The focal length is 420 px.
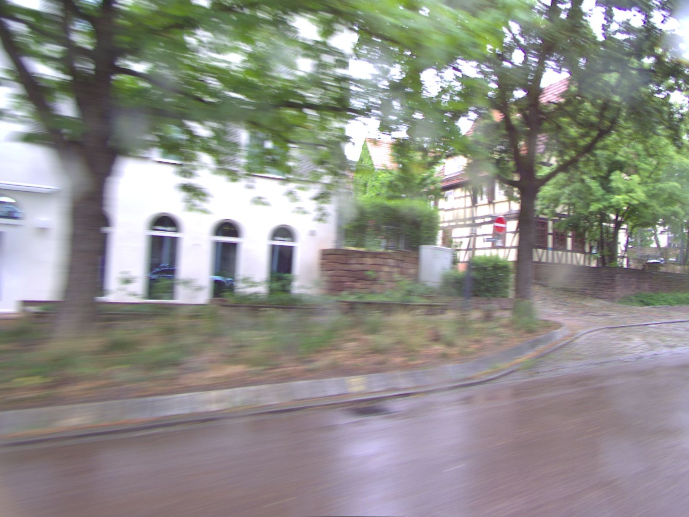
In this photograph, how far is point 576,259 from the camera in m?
22.8

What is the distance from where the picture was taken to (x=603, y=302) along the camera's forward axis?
16513 millimetres

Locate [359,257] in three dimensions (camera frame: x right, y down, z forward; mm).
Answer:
(492, -15, 13146)

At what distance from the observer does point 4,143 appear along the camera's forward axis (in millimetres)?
10849

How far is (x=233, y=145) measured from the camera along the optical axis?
500 cm

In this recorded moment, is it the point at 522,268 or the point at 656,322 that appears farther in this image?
the point at 656,322

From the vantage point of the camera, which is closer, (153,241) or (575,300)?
(153,241)

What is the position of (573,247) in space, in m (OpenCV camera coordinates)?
(12.51, -0.59, 22.80)

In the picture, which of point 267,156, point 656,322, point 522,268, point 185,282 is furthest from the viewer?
point 656,322

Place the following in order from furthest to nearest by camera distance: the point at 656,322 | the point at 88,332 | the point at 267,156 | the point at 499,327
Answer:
the point at 656,322
the point at 267,156
the point at 499,327
the point at 88,332

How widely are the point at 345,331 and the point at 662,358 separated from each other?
5425 millimetres

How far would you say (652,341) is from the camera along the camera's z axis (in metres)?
8.97

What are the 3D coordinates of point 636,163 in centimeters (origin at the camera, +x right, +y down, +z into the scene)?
(1116, -348, 1589)

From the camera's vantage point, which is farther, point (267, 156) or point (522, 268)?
point (522, 268)

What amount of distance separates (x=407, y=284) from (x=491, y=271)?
3.23 meters

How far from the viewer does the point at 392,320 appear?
718 centimetres

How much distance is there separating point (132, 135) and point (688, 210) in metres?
18.7

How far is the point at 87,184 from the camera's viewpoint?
19.8ft

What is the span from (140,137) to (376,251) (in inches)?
324

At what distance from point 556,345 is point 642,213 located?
1172 centimetres

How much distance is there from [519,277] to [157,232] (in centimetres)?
975

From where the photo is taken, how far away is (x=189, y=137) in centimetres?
499

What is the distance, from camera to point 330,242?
14.1m
